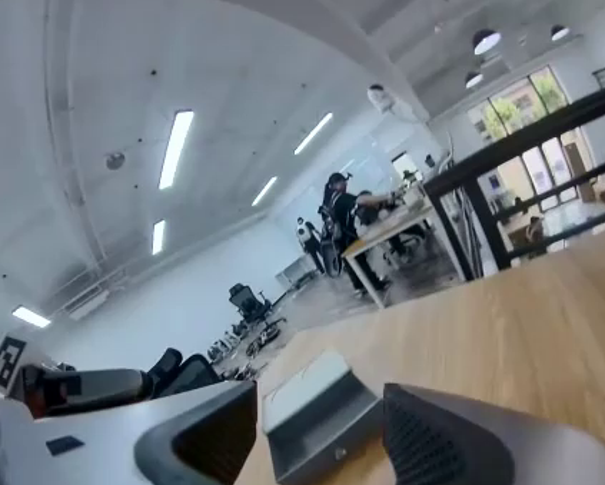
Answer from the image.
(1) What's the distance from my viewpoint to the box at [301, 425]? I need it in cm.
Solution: 36.1 cm
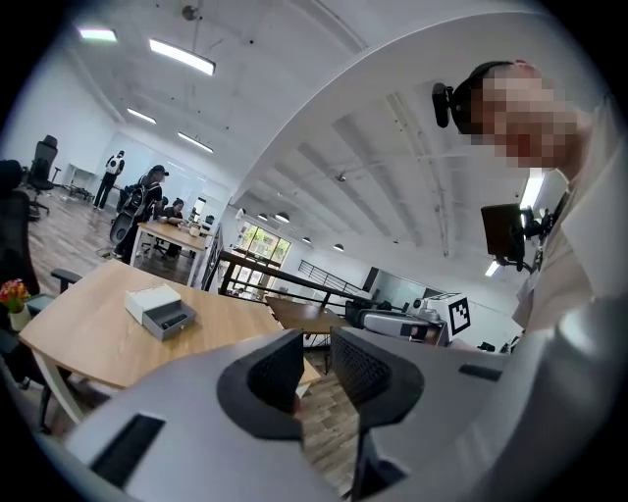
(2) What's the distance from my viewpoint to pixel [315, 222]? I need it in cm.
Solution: 736.1 cm
